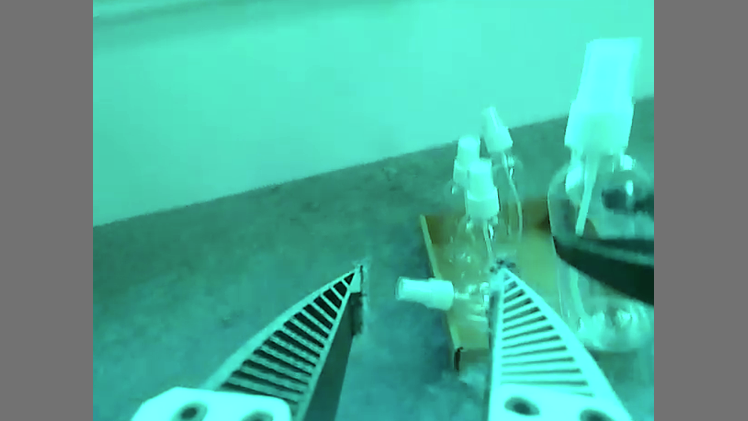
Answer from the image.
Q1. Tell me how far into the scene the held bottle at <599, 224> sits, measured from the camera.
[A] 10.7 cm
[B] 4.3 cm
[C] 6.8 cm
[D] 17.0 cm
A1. D

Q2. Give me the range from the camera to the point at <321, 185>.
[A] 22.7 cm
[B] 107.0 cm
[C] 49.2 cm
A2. C

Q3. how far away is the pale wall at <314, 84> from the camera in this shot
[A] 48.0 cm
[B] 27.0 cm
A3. A

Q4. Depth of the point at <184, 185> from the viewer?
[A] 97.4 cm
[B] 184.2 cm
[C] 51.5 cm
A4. C

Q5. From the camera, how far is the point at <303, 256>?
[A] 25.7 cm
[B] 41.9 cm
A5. B

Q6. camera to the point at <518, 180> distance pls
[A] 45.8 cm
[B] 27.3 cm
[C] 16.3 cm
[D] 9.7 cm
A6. A

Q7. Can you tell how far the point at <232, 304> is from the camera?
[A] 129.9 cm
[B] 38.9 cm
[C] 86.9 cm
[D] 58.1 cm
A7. B

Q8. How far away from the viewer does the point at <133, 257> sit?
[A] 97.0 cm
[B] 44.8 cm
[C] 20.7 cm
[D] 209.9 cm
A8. B

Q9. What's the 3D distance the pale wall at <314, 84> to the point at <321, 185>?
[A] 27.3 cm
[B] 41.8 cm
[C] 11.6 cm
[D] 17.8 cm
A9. C

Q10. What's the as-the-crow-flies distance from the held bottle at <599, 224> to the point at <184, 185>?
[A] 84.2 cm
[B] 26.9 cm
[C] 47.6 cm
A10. C

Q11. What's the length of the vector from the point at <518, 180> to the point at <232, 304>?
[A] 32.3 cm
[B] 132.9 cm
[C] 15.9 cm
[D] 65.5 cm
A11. A

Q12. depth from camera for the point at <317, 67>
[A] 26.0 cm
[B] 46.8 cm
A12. B

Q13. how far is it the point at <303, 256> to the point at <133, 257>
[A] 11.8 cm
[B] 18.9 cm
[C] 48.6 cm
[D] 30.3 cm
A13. B

